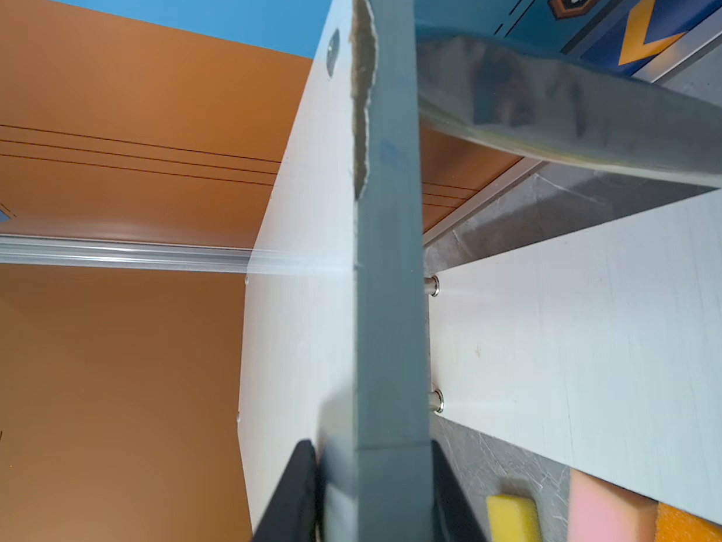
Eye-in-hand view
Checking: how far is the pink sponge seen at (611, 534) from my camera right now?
Approximately 35.3 centimeters.
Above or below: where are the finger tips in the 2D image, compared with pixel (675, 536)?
Above.
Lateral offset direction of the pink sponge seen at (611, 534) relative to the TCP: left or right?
Right.
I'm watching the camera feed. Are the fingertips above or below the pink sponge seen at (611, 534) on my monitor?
Above.
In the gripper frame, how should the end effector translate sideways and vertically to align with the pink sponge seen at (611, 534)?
21.9 centimeters right and 29.6 centimeters down.
